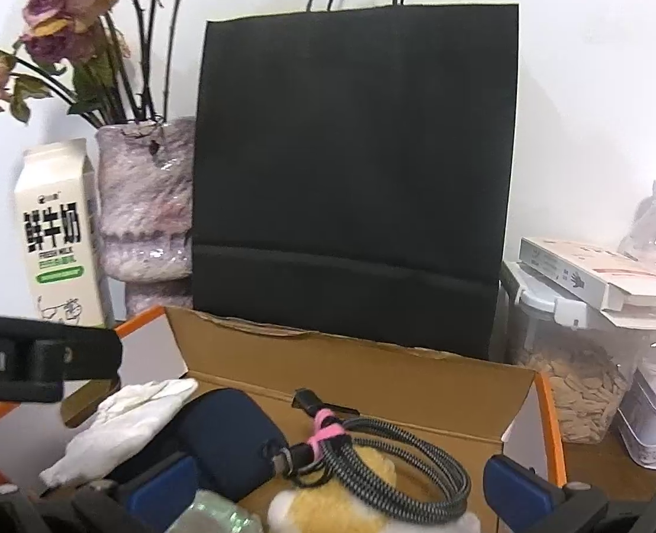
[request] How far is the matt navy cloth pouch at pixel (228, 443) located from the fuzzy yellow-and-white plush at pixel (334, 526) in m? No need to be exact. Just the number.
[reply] 0.11
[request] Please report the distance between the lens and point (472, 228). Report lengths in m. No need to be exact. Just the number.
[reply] 0.28
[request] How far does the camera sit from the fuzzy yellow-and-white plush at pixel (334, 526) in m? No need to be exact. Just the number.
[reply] 0.17
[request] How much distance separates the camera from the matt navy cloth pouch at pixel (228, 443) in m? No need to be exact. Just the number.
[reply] 0.25
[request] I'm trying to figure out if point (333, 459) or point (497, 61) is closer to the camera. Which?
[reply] point (333, 459)
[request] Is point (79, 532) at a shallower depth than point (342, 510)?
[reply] Yes.
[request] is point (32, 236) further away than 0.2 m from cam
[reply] Yes.
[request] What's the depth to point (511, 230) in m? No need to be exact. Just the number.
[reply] 0.39
